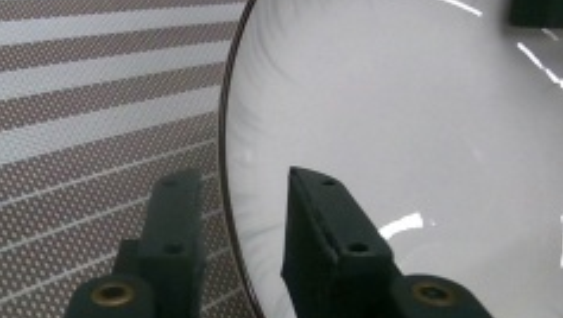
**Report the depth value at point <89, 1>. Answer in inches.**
Roughly 7.8 in

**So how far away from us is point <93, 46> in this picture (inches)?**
Roughly 7.3 in

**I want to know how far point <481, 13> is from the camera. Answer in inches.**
Roughly 8.2 in

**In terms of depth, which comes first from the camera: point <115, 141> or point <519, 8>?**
Point <115, 141>

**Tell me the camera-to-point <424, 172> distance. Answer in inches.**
Roughly 7.8 in

